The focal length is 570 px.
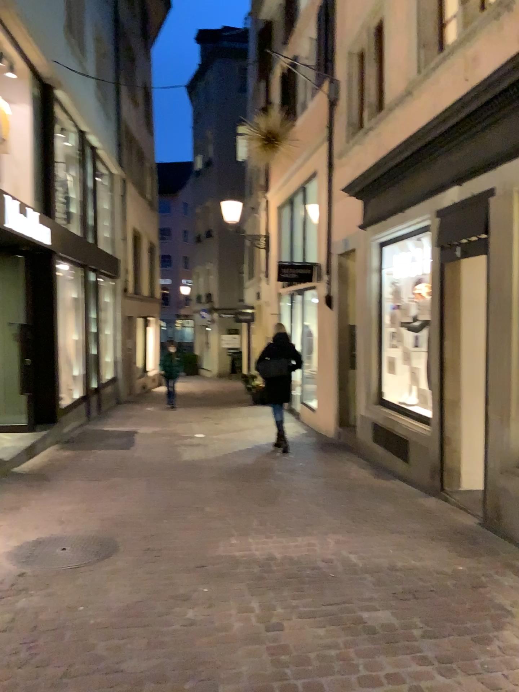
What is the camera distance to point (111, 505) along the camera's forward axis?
490cm

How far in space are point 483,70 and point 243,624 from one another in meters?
3.88

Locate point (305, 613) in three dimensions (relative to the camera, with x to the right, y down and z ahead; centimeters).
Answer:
(24, 142, 296)

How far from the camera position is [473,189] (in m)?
4.36

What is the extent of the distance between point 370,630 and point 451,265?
296cm

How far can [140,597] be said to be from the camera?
10.4ft

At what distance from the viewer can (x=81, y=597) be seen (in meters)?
3.17

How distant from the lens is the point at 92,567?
3594mm

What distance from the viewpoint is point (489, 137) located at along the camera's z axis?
4152mm

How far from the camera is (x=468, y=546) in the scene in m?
3.86

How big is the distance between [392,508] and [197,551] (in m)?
1.73

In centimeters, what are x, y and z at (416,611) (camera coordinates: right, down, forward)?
(81, 140, 295)

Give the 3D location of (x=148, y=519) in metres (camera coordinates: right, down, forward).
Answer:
(-0.87, 1.44, 4.57)

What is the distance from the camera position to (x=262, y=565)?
3623 millimetres

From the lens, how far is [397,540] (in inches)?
157
